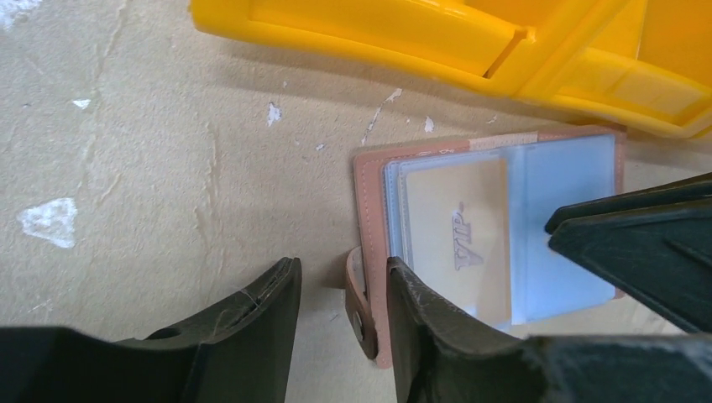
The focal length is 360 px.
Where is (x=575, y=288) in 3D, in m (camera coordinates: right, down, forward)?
(0.124, 0.048, 0.207)

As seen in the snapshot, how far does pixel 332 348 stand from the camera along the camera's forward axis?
0.166m

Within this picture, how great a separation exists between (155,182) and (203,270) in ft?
0.125

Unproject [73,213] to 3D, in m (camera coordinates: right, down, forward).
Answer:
(-0.100, 0.003, 0.124)

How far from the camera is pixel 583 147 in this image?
19.5 cm

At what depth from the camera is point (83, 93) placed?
0.395ft

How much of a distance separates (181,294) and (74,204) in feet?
0.159

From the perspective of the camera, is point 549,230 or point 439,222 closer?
point 549,230

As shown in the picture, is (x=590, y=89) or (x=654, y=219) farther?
(x=590, y=89)

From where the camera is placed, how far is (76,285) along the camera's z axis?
12.7 cm

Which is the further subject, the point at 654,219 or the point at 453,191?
the point at 453,191

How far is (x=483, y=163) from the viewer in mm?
181

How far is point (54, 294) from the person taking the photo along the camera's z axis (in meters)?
0.125

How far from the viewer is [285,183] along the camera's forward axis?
0.148 m

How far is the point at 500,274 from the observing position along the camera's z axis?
19.4cm

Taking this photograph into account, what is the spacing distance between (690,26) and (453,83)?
5.71 inches

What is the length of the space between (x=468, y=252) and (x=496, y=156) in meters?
0.051

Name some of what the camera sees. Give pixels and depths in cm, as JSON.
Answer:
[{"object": "beige card", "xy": [458, 239], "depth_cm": 18.2}]
